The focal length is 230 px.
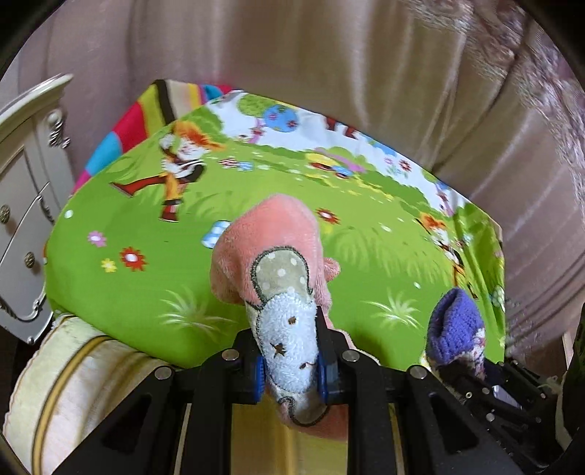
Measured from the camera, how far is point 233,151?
0.41 meters

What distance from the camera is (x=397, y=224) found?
1.386ft

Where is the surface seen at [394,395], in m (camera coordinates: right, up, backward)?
(0.036, -0.049, -0.060)

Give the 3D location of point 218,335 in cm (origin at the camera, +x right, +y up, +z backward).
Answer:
(-6.6, -7.9, -19.8)

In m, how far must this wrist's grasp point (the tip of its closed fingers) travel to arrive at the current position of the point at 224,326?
0.10

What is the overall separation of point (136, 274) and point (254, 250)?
192mm

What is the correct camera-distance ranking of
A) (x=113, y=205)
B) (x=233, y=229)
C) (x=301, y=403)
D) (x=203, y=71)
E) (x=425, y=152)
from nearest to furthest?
(x=301, y=403) < (x=233, y=229) < (x=113, y=205) < (x=203, y=71) < (x=425, y=152)

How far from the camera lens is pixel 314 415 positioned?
0.07 m

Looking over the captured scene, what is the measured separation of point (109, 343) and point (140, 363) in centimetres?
4.1

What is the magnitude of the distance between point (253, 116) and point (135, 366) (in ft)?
1.98

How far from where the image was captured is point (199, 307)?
20.9 centimetres

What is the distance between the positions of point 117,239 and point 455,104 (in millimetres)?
781

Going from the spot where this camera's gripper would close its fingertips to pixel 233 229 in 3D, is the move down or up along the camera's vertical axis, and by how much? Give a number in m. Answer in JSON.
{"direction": "up", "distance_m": 0.044}

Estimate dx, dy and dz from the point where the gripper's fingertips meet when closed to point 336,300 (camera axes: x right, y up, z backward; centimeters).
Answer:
(5.9, -2.2, -13.3)

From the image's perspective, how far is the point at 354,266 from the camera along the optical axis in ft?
1.00

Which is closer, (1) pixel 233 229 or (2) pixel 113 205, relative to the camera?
(1) pixel 233 229

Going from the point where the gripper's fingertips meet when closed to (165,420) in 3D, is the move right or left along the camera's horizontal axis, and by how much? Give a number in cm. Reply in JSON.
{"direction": "left", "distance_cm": 3.5}

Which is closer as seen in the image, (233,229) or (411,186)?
(233,229)

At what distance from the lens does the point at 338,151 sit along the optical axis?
0.56 meters

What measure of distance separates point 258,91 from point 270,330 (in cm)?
63.4

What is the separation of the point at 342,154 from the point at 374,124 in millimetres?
140

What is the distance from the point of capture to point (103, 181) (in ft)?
0.69

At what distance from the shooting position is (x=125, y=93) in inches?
13.07

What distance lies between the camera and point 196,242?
0.26 metres

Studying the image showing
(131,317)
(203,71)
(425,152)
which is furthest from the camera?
(425,152)

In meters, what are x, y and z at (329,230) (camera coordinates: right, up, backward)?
(0.062, 0.033, -0.339)

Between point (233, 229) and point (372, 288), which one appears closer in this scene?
point (233, 229)
